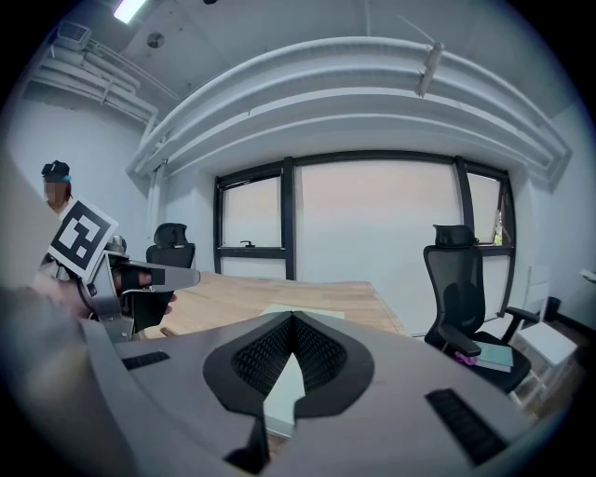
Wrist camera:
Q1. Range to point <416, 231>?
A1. Approximately 93.5 cm.

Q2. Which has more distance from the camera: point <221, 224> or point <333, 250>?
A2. Point <221, 224>.

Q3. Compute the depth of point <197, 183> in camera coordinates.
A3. Approximately 120.8 cm.

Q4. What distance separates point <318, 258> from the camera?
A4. Approximately 116.9 cm.

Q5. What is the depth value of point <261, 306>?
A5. Approximately 53.0 cm.

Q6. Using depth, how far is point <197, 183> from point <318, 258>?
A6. Approximately 139.5 cm.

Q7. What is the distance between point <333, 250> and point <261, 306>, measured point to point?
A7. Approximately 77.3 cm.

